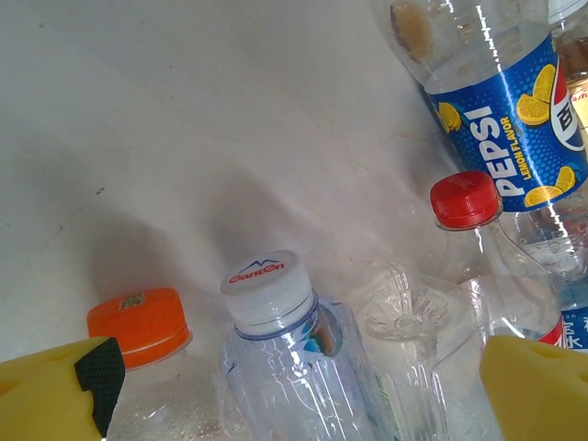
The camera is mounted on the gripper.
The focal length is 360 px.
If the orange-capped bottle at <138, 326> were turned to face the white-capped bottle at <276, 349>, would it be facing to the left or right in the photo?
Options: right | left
right

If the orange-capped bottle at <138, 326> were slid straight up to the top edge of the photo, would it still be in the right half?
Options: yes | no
no

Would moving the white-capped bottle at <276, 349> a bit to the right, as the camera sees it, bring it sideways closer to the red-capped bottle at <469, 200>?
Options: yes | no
yes

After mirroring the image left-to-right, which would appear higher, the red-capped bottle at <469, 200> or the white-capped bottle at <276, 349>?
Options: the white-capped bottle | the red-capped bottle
the red-capped bottle

